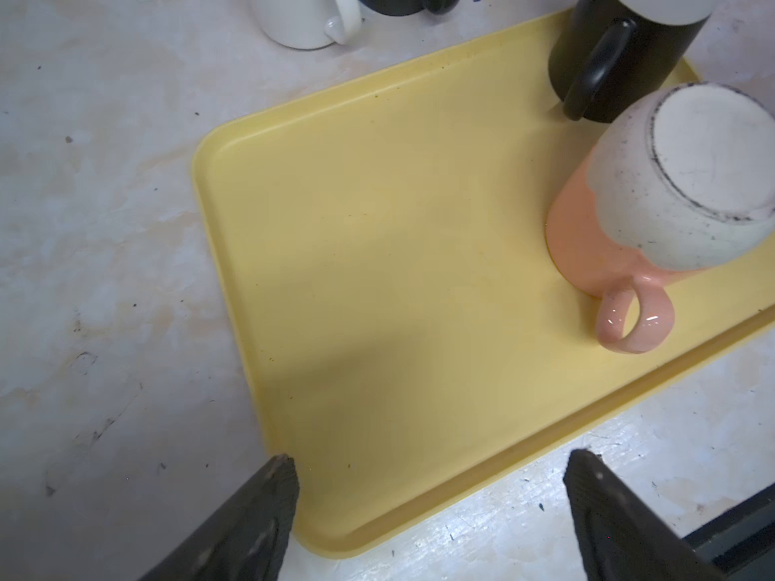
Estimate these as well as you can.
Query: If you convert top-origin pixel y to y-up coordinates using y' = height - y, which has the smaller y', the handle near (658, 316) or the black mug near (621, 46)?
Result: the handle
Query: Suppose the picture is drawn on a screen starting at its top row. Which shows up first, the black mug or the handle?
Result: the black mug
